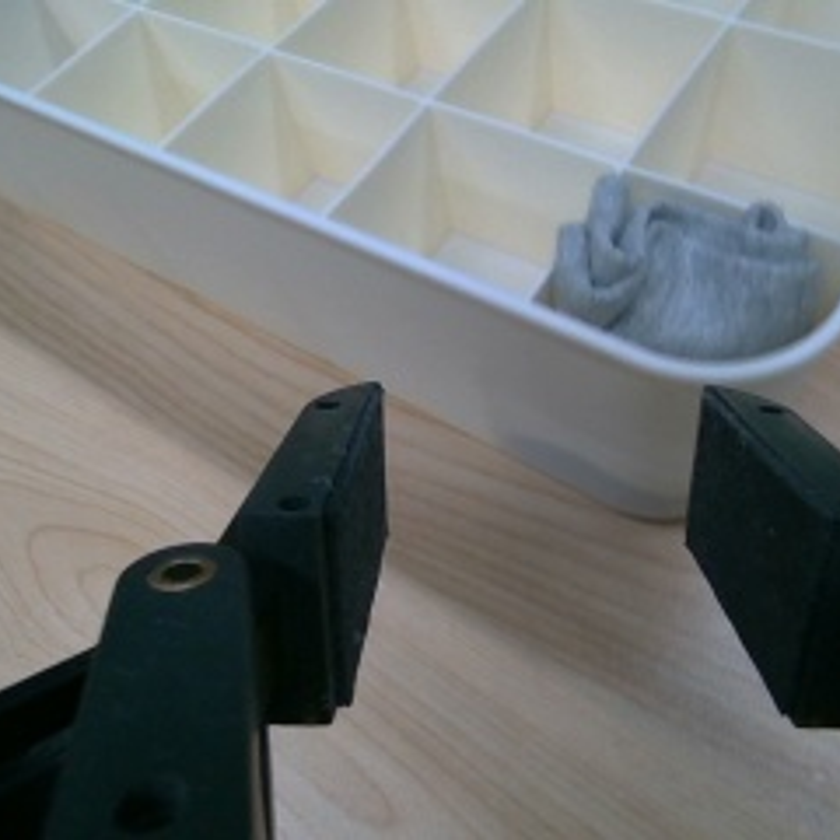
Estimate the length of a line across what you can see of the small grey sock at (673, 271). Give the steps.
Physical span ~ 5.7 cm
Edge pixels: (559, 250), (817, 298)
Apparent span = sqrt((817 - 559)**2 + (298 - 250)**2) = 262 px
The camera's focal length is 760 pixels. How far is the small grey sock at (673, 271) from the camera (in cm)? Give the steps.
Depth = focal length * physical span / apparent span = 760 * 5.7 / 262 = 16.5 cm
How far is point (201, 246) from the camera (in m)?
0.192
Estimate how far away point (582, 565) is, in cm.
18.5
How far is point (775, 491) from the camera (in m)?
0.080
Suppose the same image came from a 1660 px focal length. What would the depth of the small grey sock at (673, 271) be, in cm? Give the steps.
Depth = focal length * physical span / apparent span = 1660 * 5.7 / 262 = 36.1 cm
